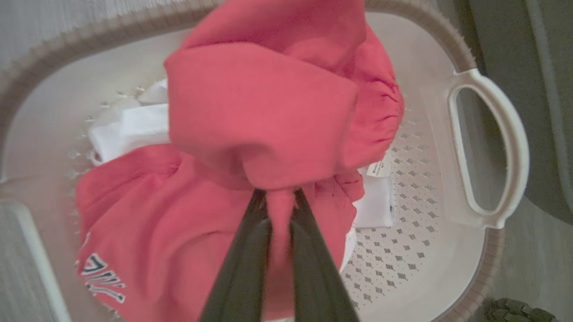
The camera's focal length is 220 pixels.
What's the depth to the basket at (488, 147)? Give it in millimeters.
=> 332 mm
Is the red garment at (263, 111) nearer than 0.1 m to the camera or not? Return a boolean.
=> true
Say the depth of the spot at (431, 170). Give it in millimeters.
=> 192 mm
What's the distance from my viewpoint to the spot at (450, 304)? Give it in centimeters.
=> 15.3 cm
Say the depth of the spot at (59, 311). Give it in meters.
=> 0.110 m
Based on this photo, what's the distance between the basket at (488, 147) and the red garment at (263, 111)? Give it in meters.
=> 0.416 m
